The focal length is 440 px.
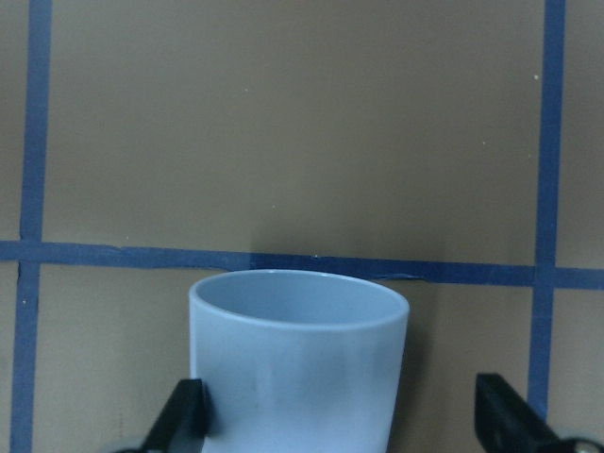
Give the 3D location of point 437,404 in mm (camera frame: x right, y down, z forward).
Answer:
(62, 81, 202)

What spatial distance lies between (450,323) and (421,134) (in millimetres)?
88

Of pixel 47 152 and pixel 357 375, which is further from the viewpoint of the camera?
pixel 47 152

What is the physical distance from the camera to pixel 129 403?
0.650ft

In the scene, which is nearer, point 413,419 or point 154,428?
point 154,428

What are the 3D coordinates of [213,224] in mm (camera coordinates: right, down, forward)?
(-40, -2, 198)

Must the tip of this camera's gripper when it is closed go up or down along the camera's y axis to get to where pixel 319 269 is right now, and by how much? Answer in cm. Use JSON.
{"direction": "up", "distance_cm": 3.9}

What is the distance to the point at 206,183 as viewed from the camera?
7.78 inches

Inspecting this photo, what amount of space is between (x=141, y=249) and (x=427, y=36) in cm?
16.2

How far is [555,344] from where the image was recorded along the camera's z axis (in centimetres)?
20.3

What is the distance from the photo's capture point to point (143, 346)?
198 mm

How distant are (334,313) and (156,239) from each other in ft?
0.28

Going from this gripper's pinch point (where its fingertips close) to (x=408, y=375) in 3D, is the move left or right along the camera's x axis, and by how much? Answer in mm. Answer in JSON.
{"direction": "right", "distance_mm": 36}

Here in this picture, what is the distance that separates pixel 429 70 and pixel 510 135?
4.7cm

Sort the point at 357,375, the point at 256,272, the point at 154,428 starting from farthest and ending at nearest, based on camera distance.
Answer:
1. the point at 256,272
2. the point at 357,375
3. the point at 154,428

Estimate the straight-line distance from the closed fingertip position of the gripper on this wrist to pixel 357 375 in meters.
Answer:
0.03

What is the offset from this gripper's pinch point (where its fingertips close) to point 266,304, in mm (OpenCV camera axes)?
(-28, -24, 33)

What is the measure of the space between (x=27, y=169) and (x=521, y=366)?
0.24m

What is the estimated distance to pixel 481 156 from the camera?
0.659ft

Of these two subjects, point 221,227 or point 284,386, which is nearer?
point 284,386

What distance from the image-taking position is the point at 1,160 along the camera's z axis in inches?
7.69

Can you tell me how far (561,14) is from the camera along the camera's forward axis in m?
0.20

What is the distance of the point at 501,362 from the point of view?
0.20 meters

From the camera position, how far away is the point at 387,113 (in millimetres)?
199

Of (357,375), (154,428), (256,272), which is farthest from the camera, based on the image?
(256,272)

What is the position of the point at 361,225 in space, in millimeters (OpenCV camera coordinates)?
(27, -1, 200)

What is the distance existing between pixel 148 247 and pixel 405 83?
0.14 metres
